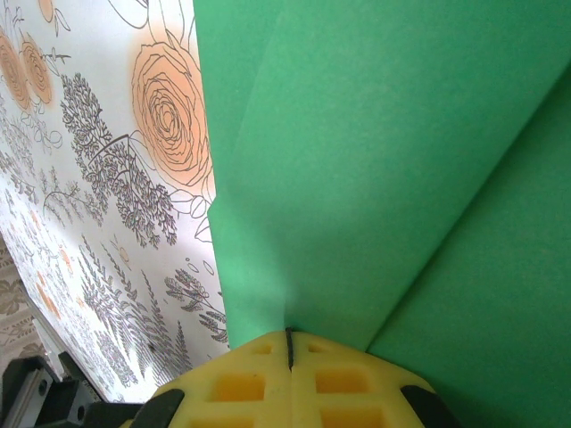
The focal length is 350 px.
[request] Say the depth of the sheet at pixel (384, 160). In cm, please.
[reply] 5.6 cm.
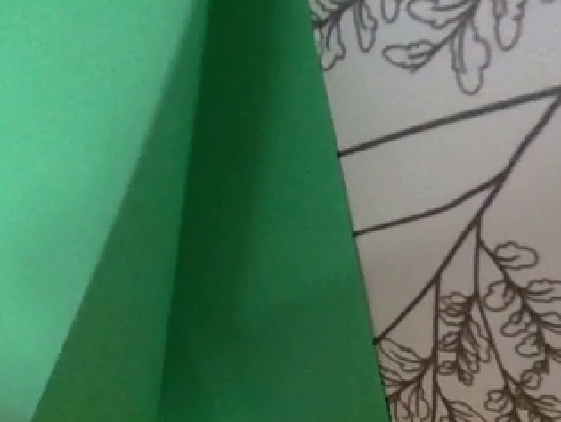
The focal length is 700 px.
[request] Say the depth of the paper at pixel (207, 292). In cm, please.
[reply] 8.2 cm.
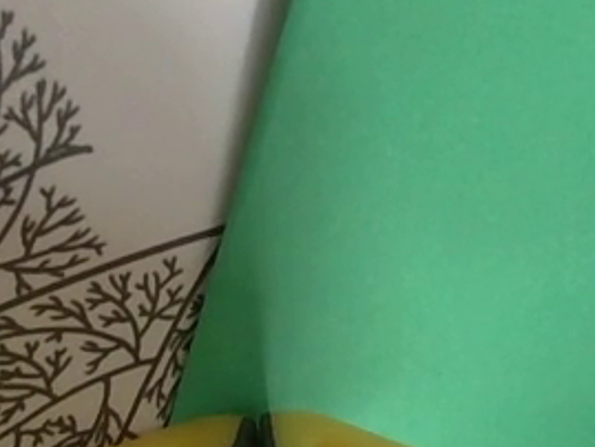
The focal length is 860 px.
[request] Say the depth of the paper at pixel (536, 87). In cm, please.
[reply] 10.5 cm.
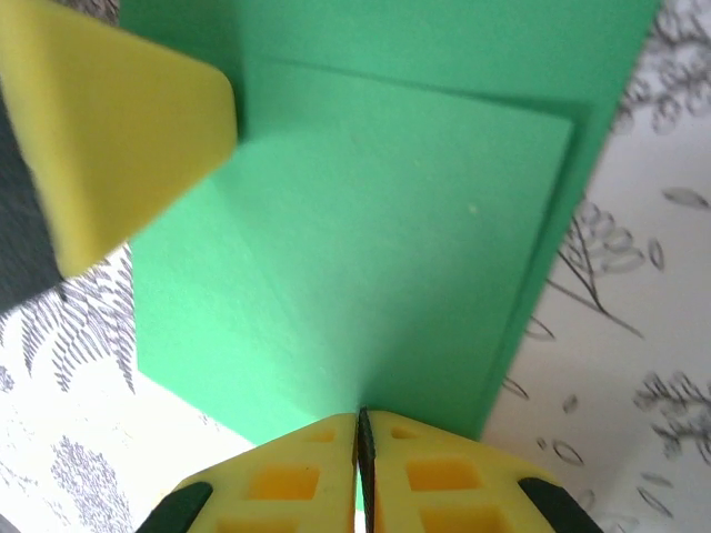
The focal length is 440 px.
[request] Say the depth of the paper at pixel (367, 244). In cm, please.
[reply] 7.8 cm.
